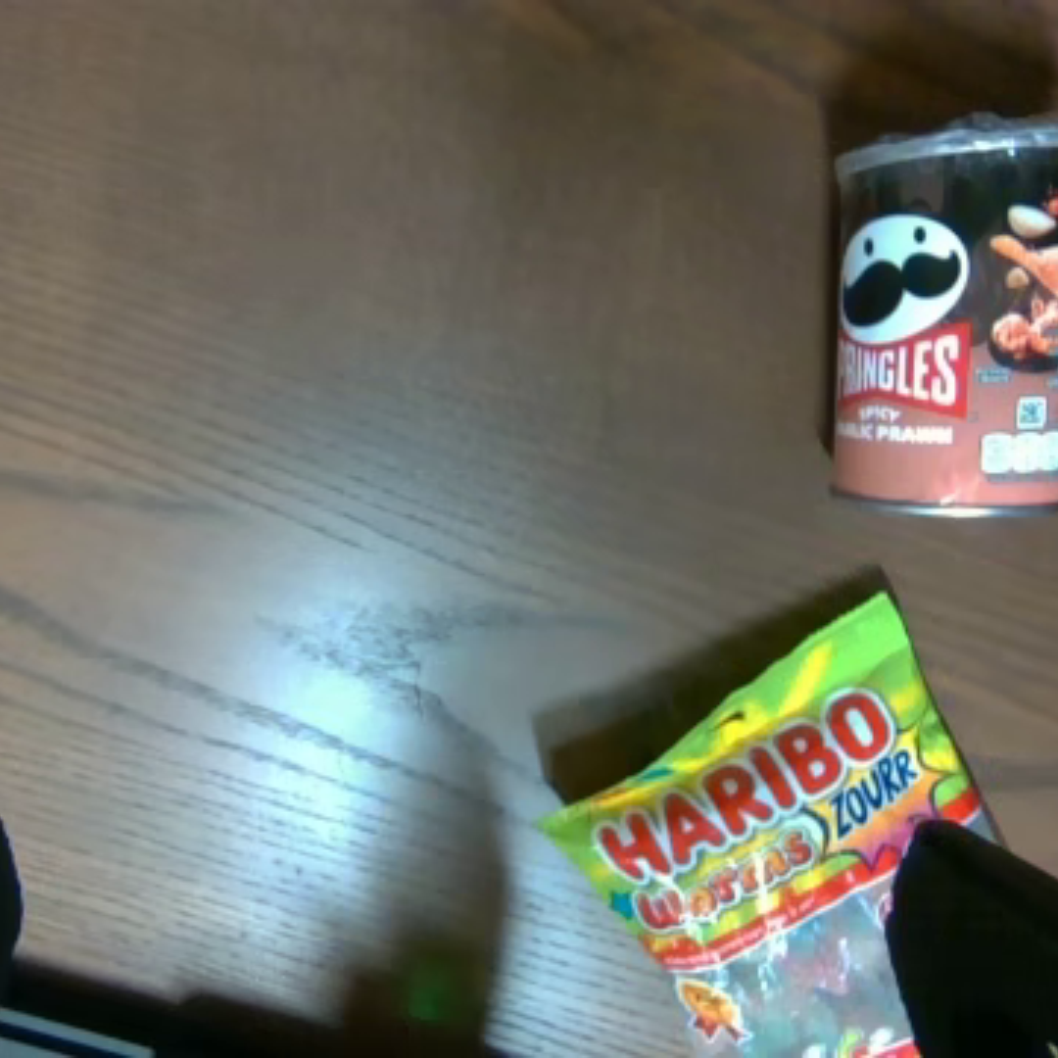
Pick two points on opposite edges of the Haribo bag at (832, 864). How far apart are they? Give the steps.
Physical size ~ 12.3 cm
Edge pixels: (675, 973), (965, 773)
Size in pixels = sqrt((965 - 675)**2 + (973 - 773)**2) = 352 px
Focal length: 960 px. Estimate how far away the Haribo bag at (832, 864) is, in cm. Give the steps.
Depth = focal length * physical size / size in pixels = 960 * 12.3 / 352 = 33.5 cm
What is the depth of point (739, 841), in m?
0.324
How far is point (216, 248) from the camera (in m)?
0.323
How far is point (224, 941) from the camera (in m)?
0.375
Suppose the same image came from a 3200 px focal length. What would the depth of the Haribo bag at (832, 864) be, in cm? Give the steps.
Depth = focal length * physical size / size in pixels = 3200 * 12.3 / 352 = 111.8 cm
